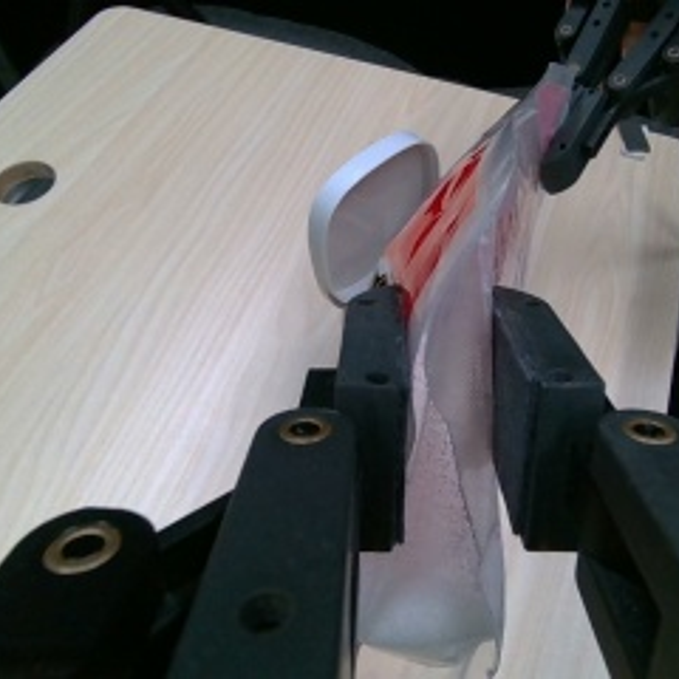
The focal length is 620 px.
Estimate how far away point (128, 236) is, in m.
0.461
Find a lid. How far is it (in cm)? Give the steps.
Pixel: (372, 193)
Edges: (318, 281), (412, 133)
Span in pixels = √((412 − 318)² + (281 − 133)²) = 175 px
Physical span ≈ 7.6 cm
Distance from the camera = focal length × physical span / span in pixels = 620 × 7.6 / 175 = 26.9 cm
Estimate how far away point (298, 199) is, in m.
0.486
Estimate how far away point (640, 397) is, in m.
0.402
